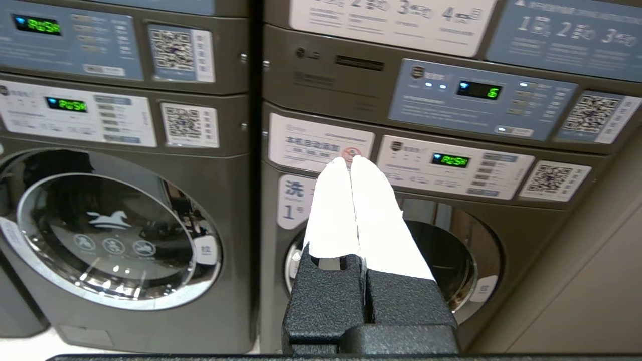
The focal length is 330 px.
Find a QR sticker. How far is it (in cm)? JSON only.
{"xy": [594, 111], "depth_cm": 54.1}
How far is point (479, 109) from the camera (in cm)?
54.1
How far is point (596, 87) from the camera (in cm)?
51.8
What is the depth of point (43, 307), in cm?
99.1
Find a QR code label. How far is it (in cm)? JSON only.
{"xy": [190, 122], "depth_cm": 62.1}
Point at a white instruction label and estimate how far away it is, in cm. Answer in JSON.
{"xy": [433, 25], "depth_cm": 47.4}
